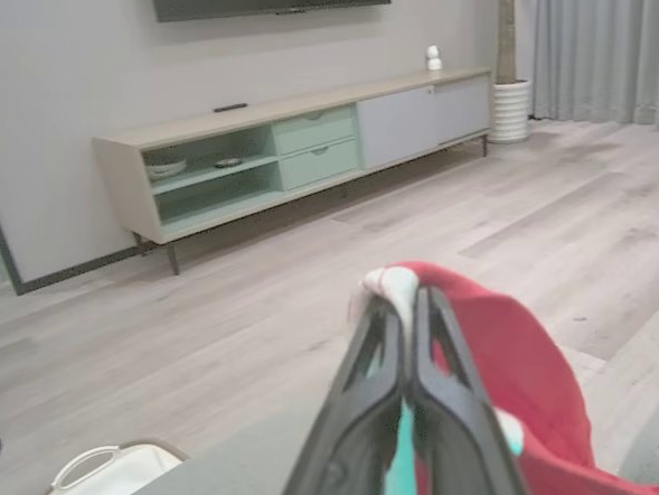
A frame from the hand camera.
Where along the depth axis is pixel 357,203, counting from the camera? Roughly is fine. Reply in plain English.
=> Maybe 2.8 metres.
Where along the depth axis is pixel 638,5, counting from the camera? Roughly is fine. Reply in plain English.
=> Maybe 3.3 metres.
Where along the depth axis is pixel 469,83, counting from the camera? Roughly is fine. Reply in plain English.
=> Maybe 3.1 metres.
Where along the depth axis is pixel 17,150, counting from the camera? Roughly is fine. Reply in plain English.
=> Maybe 2.1 metres.
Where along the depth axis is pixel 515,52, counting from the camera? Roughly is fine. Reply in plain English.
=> Maybe 3.5 metres.
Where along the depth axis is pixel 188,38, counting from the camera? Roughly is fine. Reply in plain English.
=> Maybe 2.4 metres.
